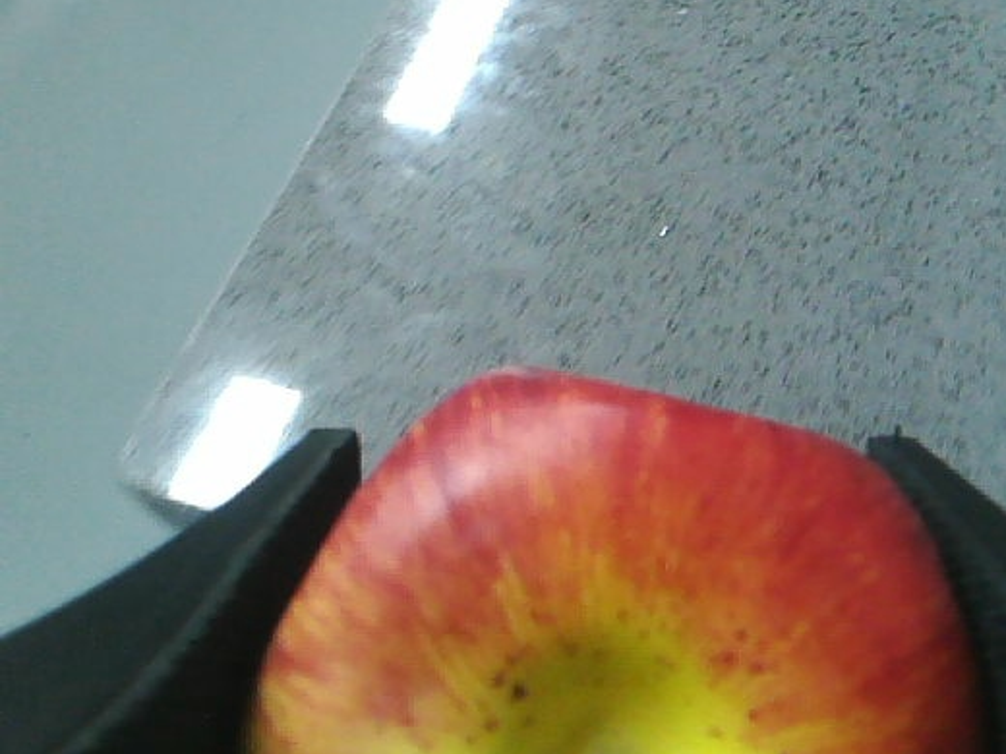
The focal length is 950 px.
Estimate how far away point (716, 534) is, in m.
0.09
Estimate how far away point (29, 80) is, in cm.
154.8
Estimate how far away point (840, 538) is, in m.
0.09
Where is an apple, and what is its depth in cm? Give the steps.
Location: (583, 569)
Edge pixels: (314, 563), (939, 563)
Size in the image = 939 − 314 = 625 px
Physical size ≈ 5.8 cm
Distance from the camera = focal length × physical size / size in the image = 950 × 5.8 / 625 = 8.8 cm
